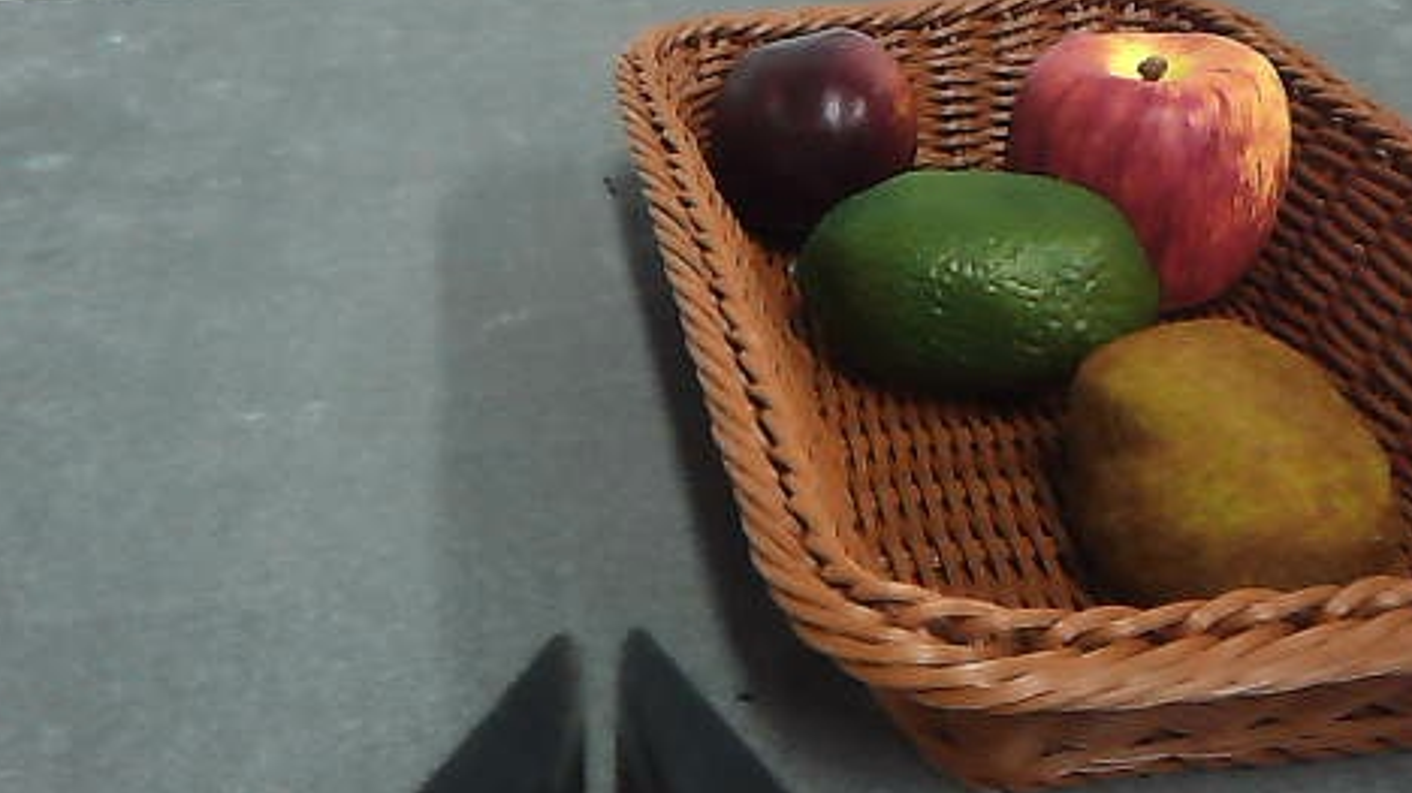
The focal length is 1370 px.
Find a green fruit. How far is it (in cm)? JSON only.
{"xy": [982, 278], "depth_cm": 31.5}
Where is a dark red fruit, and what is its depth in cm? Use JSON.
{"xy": [813, 125], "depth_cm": 38.6}
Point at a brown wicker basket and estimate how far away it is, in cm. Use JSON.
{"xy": [942, 631], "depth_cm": 20.8}
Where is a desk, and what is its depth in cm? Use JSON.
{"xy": [98, 462], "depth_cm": 35.5}
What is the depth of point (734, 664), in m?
0.285
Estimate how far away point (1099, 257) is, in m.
0.316
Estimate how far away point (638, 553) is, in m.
0.316
